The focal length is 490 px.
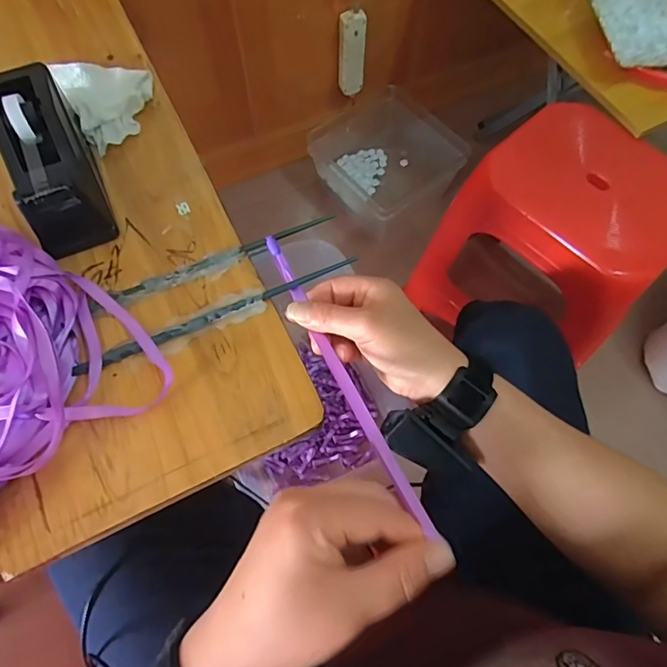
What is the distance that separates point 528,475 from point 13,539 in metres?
0.359

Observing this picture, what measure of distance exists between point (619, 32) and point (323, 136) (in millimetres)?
642

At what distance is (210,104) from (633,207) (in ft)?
2.789

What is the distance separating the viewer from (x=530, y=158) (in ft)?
2.500

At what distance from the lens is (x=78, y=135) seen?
1.442 ft

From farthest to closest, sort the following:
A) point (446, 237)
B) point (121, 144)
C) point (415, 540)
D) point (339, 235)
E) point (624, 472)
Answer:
point (339, 235), point (446, 237), point (121, 144), point (624, 472), point (415, 540)

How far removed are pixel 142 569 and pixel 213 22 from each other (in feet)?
3.185

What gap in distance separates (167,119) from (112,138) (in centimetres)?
5.6

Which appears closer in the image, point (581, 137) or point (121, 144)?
point (121, 144)

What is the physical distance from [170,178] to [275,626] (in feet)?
1.247

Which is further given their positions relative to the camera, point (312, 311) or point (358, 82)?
point (358, 82)

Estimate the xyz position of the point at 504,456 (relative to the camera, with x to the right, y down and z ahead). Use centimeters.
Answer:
(12.8, 9.2, 36.2)

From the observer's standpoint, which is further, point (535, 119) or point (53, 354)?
point (535, 119)

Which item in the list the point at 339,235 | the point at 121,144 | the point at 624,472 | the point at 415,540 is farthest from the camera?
the point at 339,235

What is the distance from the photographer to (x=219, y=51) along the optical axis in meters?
1.005

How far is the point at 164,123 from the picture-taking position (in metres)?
0.475

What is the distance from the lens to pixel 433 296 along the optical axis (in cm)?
104.6

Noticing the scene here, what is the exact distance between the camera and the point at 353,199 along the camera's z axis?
1.228 m

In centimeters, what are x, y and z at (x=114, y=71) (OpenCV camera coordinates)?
(-21.8, -26.2, 48.8)

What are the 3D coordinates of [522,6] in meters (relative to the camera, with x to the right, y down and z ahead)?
(0.414, -0.716, 1.061)

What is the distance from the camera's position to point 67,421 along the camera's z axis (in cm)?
34.6

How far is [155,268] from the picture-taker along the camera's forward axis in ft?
1.342

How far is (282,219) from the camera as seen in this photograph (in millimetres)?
1311
